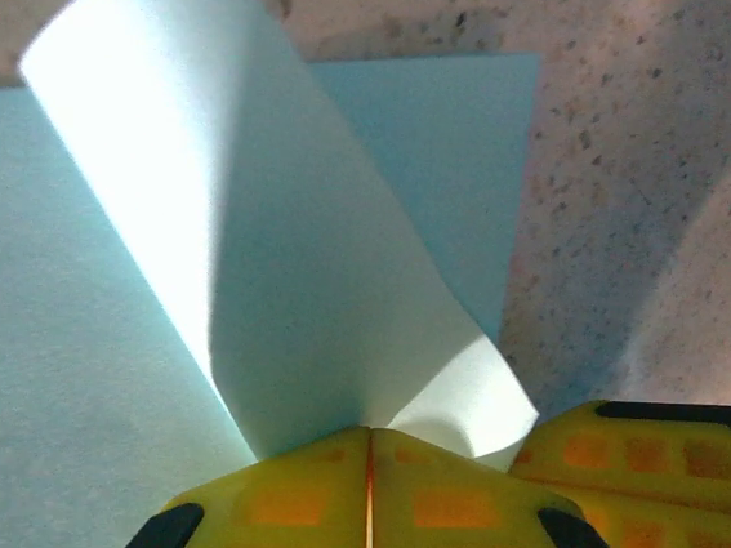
Q1. Point to any sheet, then give the depth in centimeters.
A1. [66, 350], 6.0 centimetres

